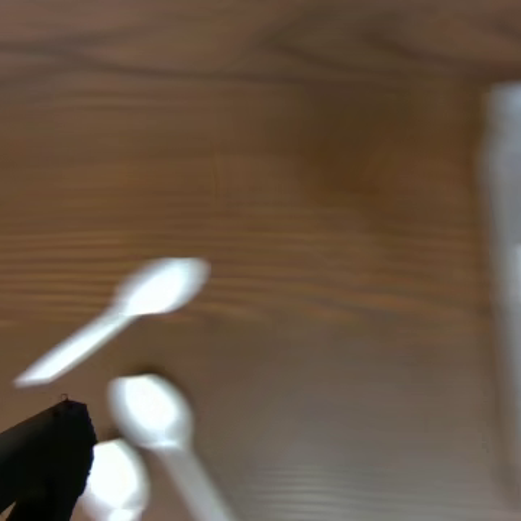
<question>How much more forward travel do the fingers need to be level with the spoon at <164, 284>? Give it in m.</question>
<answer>0.275 meters</answer>
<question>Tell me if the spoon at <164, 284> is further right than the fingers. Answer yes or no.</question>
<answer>no</answer>
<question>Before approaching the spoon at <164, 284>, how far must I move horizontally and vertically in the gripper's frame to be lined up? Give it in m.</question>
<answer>0.120 meters left, then 0.119 meters down</answer>
